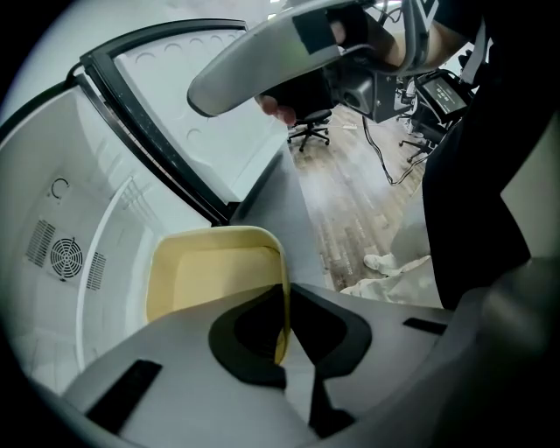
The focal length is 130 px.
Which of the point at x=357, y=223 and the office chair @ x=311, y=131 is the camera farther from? The office chair @ x=311, y=131
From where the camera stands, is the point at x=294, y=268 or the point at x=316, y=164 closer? The point at x=294, y=268
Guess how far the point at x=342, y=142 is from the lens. Roughly 1.76 m
